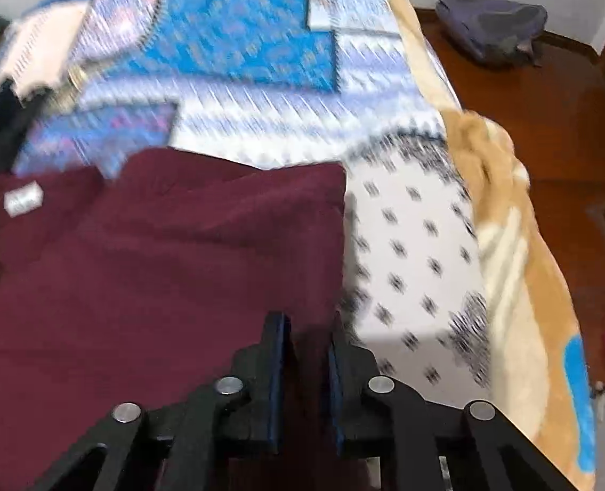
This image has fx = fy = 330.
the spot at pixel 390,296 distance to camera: 15 centimeters
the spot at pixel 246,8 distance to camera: 36 centimeters
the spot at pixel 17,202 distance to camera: 20 centimeters
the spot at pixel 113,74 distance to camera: 27 centimeters
